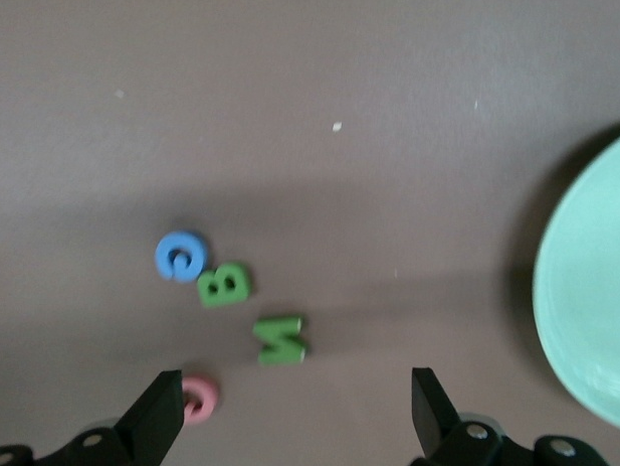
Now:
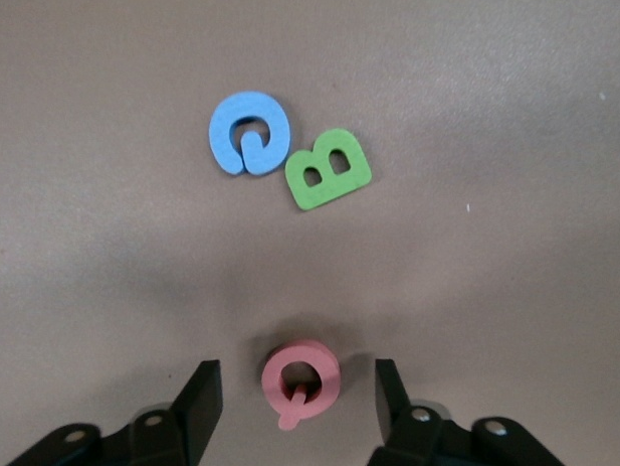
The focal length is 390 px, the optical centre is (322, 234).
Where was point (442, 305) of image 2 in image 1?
[283, 374]
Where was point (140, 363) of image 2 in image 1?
[96, 372]
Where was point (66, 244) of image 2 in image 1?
[61, 294]
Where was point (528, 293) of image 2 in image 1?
[335, 378]
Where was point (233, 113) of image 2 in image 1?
[170, 245]
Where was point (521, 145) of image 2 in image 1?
[343, 293]
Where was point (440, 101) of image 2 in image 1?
[298, 258]
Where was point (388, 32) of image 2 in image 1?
[273, 212]
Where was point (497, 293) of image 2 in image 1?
[317, 374]
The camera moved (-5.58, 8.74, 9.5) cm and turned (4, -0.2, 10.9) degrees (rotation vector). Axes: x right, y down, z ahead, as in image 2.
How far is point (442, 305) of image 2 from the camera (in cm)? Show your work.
Match in image 1: (283, 374)
Lens distortion: small
With the camera's turn undone = (283, 374) rotated by (-4, 0.2, -10.9) degrees = (314, 410)
Shift in x = 314 - 442 = -128 px
Pixels from centre = 314 - 322 = -8 px
Depth = (focal length · move right - pixels from centre · move ahead) / shift = (390 · (-5.58) - (-8) · 9.5) / (-128) = (-2176.2 - (-76)) / (-128) = -2100.2 / (-128) = 16.4 cm
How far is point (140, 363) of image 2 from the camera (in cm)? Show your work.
Match in image 1: (96, 372)
Lens distortion: small
With the camera's turn undone = (96, 372) rotated by (-4, 0.2, -10.9) degrees = (124, 445)
Shift in y = 445 - 363 = 82 px
Pixels from centre = 445 - 234 = 211 px
Depth = (focal length · move down - pixels from centre · move ahead) / shift = (390 · 8.74 - 211 · 9.5) / 82 = (3408.6 - 2004.5) / 82 = 1404.1 / 82 = 17.1 cm
